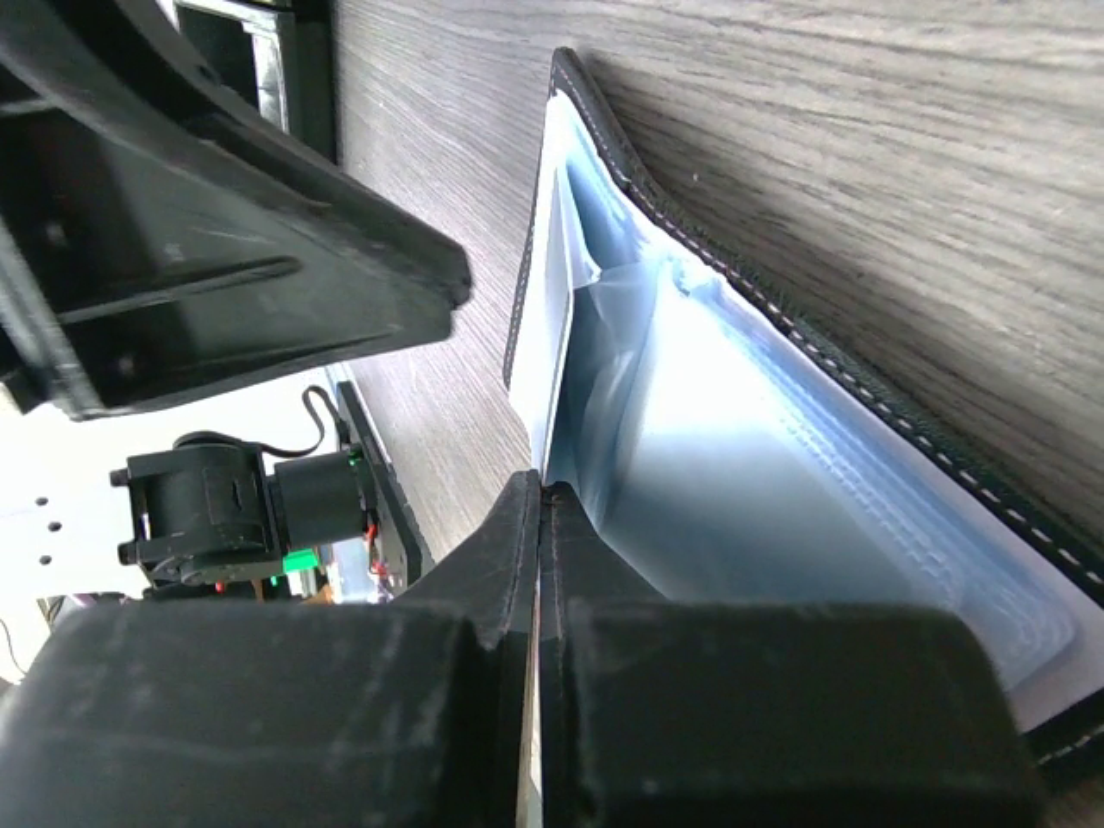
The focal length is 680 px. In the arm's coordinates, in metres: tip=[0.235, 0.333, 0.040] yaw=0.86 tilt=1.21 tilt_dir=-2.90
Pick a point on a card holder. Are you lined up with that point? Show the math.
Card holder: pixel (737, 456)
Spot straight below the gripper: (638, 477)
Gap right in the image ~ 0.043 m
Gap up in the image ~ 0.021 m
Image right, in the arm's axes = (cos(yaw), sin(yaw)) = (cos(0.86), sin(0.86)) = (0.652, 0.758)
Image up, in the arm's axes = (-sin(yaw), cos(yaw)) = (-0.758, 0.652)
Move = gap right * image right + gap up * image up = 0.043 * (0.652, 0.758) + 0.021 * (-0.758, 0.652) = (0.012, 0.046) m
Goal = tip + move = (0.235, 0.333) + (0.012, 0.046) = (0.247, 0.379) m
Length of the move = sqrt(0.012**2 + 0.046**2) = 0.048 m
Lined up (within 0.02 m)? 0.048 >= 0.02, so no
